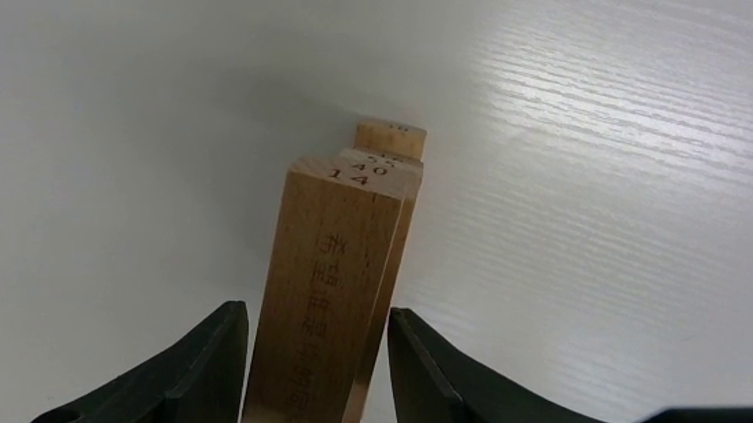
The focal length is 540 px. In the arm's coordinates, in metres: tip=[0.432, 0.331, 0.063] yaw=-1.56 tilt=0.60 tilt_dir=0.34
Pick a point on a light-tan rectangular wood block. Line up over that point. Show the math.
Light-tan rectangular wood block: pixel (338, 209)
Going straight down, the gripper lands at: (313, 315)
Error right in the picture ≈ 0.011 m
Error up in the picture ≈ 0.037 m
Picture right, in the arm's axes = (cos(yaw), sin(yaw)) = (cos(-1.56), sin(-1.56)) = (0.011, -1.000)
Picture up, in the arm's axes = (-sin(yaw), cos(yaw)) = (1.000, 0.011)
Move = error right · picture right + error up · picture up = 0.011 · (0.011, -1.000) + 0.037 · (1.000, 0.011) = (0.037, -0.011) m
Goal = tip + move = (0.432, 0.331) + (0.037, -0.011) = (0.469, 0.320) m
Distance to move = √(0.037² + (-0.011)²) = 0.039 m
Already lined up (within 0.02 m)? 0.039 ≥ 0.02, so no
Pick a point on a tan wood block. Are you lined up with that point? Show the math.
Tan wood block: pixel (375, 135)
Going straight down, the gripper lands at: (313, 315)
Error right in the picture ≈ 0.008 m
Error up in the picture ≈ 0.042 m
Picture right, in the arm's axes = (cos(yaw), sin(yaw)) = (cos(-1.56), sin(-1.56)) = (0.011, -1.000)
Picture up, in the arm's axes = (-sin(yaw), cos(yaw)) = (1.000, 0.011)
Move = error right · picture right + error up · picture up = 0.008 · (0.011, -1.000) + 0.042 · (1.000, 0.011) = (0.042, -0.008) m
Goal = tip + move = (0.432, 0.331) + (0.042, -0.008) = (0.474, 0.323) m
Distance to move = √(0.042² + (-0.008)²) = 0.043 m
Lined up (within 0.02 m)? 0.043 ≥ 0.02, so no
